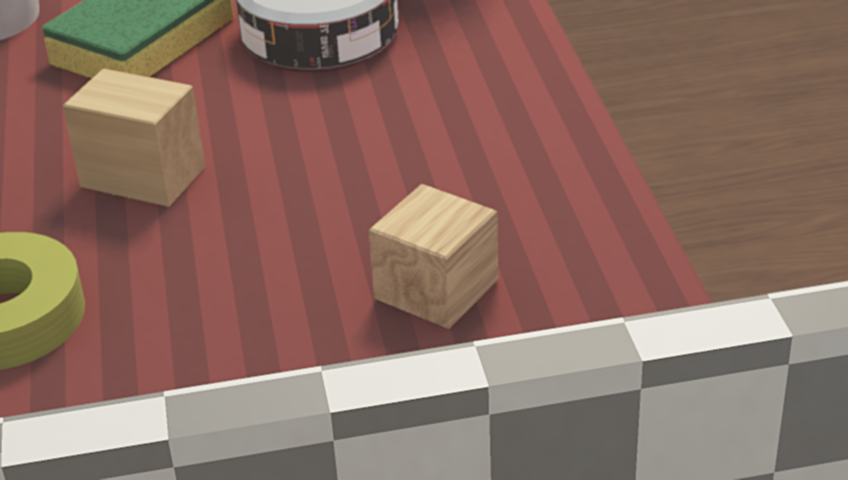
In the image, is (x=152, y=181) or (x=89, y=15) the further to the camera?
(x=89, y=15)

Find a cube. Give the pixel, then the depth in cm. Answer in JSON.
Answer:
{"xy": [434, 255], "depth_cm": 61.3}

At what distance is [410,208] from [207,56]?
230 millimetres

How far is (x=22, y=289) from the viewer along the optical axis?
66.3 cm

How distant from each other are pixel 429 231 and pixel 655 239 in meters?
0.11

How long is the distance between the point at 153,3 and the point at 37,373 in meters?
0.27

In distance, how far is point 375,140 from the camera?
74.9 centimetres

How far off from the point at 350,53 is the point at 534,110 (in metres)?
0.10

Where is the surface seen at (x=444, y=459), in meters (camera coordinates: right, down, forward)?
(0.006, 0.065, 0.456)

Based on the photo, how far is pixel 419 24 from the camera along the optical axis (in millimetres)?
838

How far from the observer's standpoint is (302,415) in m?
0.44

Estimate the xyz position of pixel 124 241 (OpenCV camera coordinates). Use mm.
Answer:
(-135, 1, 692)

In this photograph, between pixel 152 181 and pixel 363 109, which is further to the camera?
pixel 363 109

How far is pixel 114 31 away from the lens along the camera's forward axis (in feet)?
2.62

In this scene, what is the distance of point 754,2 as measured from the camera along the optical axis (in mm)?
2184

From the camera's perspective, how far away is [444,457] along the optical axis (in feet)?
1.50

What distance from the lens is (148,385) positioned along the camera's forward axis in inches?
24.18

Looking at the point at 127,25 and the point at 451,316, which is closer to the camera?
the point at 451,316
